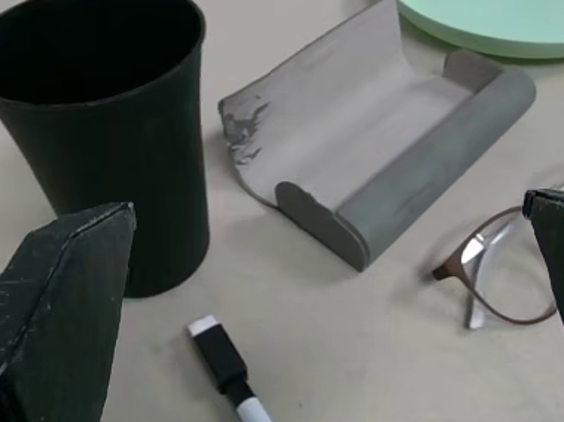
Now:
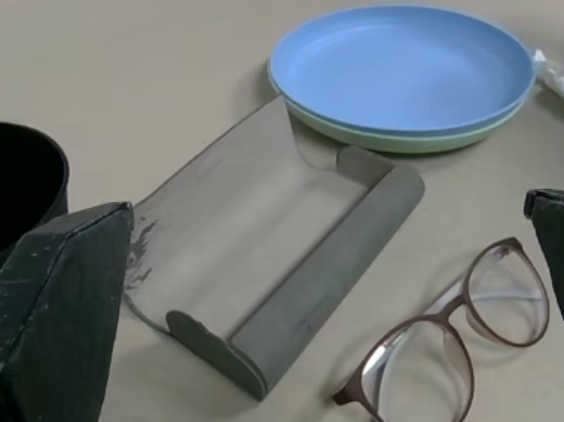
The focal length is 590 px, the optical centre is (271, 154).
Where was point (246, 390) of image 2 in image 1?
[346, 261]
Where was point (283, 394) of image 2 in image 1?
[382, 269]
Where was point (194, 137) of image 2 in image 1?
[300, 36]
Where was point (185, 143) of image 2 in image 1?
[292, 40]
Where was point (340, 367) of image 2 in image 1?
[439, 249]
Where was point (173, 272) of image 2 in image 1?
[280, 153]
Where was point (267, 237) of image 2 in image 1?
[371, 129]
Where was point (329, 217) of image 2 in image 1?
[434, 116]
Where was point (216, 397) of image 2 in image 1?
[319, 263]
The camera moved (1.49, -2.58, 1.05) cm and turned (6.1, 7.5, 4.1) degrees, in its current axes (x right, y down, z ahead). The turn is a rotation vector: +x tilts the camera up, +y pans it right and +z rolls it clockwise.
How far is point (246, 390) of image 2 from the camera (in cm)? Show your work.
In image 1: (346, 261)
Lens distortion: small
With the camera's turn undone = (346, 261) rotated by (-6.1, -7.5, -4.1) degrees = (279, 323)
Shift in y = 323 − 390 = -67 px
Pixels from centre = 323 − 154 = 169 px
Depth = (focal length × move down − pixels from centre × move ahead) / shift = (590 × (-2.58) − 169 × 1.05) / (-67) = (-1522.2 − 177.45) / (-67) = -1699.65 / (-67) = 25.4 cm
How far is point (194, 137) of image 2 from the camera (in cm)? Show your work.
In image 1: (300, 36)
Lens distortion: small
With the camera's turn undone = (300, 36) rotated by (-6.1, -7.5, -4.1) degrees = (217, 101)
Shift in y = 101 − 137 = -36 px
Pixels from centre = 101 − 154 = -53 px
Depth = (focal length × move down − pixels from centre × move ahead) / shift = (590 × (-2.58) − (-53) × 1.05) / (-36) = (-1522.2 − (-55.65)) / (-36) = -1466.55 / (-36) = 40.7 cm
